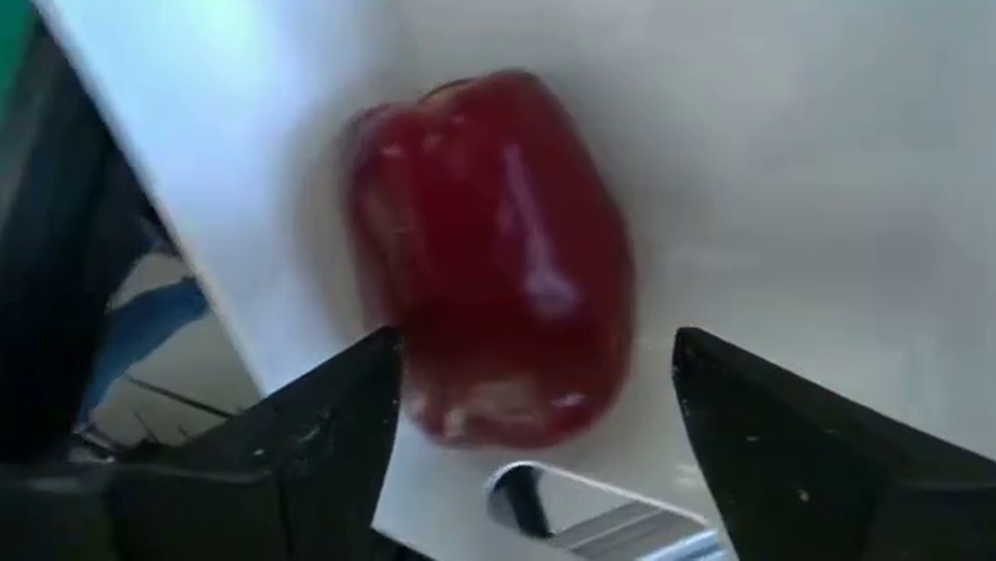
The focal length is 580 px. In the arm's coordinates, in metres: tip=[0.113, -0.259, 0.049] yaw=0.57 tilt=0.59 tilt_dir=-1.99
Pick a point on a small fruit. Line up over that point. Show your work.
Small fruit: at (496, 261)
Where the gripper would land: (542, 339)
Error right in the image ≈ -0.011 m
Error up in the image ≈ 0.014 m
Image right, in the arm's axes = (cos(yaw), sin(yaw)) = (cos(0.57), sin(0.57)) = (0.842, 0.540)
Image up, in the arm's axes = (-sin(yaw), cos(yaw)) = (-0.540, 0.842)
Move = error right × image right + error up × image up = -0.011 × (0.842, 0.540) + 0.014 × (-0.540, 0.842) = (-0.017, 0.006) m
Goal = tip + move = (0.113, -0.259) + (-0.017, 0.006) = (0.096, -0.253) m
Length of the move = √((-0.017)² + 0.006²) = 0.018 m
Already lined up (within 0.02 m)? 0.018 < 0.02, so yes
